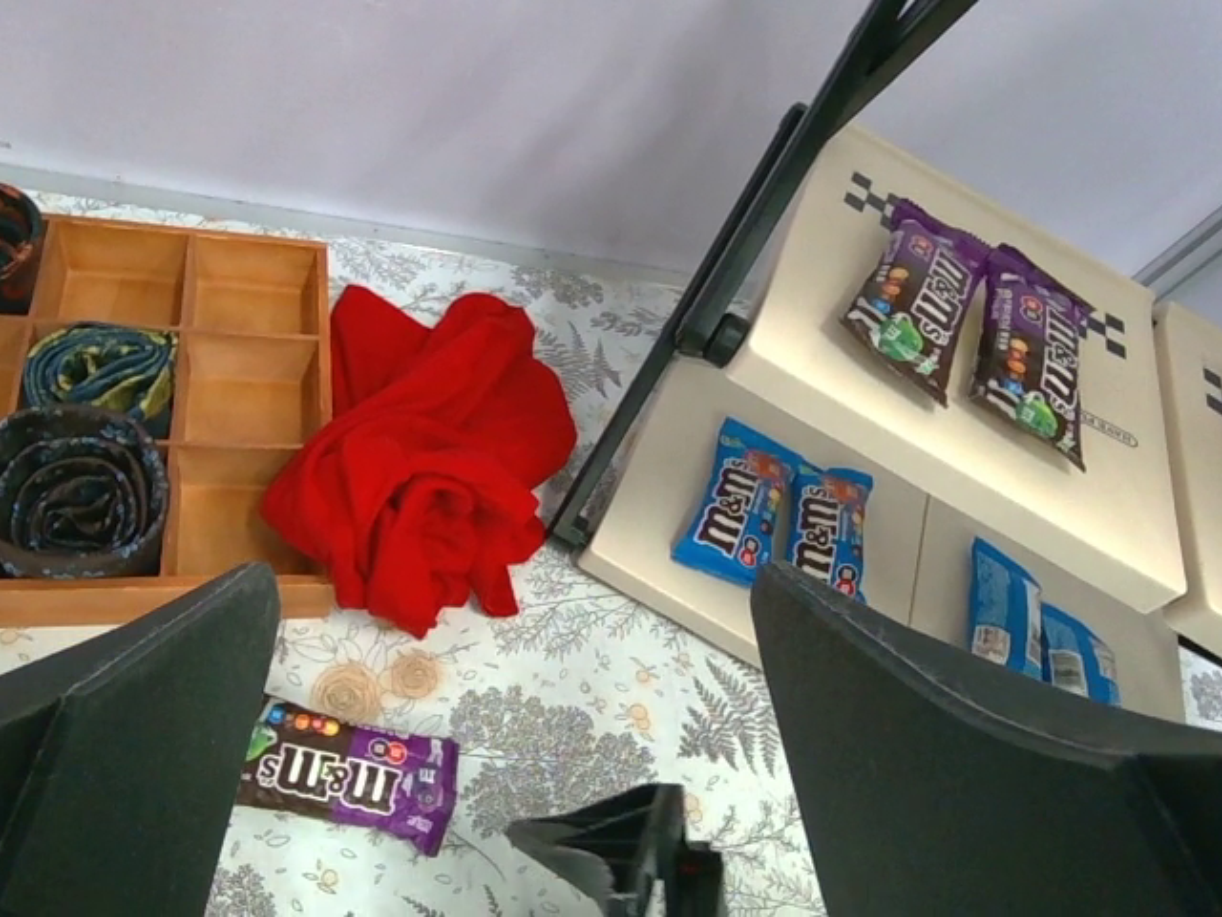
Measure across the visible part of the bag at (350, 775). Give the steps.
Real span ≈ 4.6 cm
Edges: (339, 821), (363, 729)
Span in pixels = √((363 - 339)² + (821 - 729)²) = 95 px
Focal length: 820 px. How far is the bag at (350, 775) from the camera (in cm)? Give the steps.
Distance from the camera = focal length × real span / span in pixels = 820 × 4.6 / 95 = 39.7 cm
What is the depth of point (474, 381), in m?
0.552
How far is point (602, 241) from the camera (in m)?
0.718
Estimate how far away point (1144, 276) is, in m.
0.824
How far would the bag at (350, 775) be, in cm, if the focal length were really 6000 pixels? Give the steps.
Distance from the camera = focal length × real span / span in pixels = 6000 × 4.6 / 95 = 290.5 cm
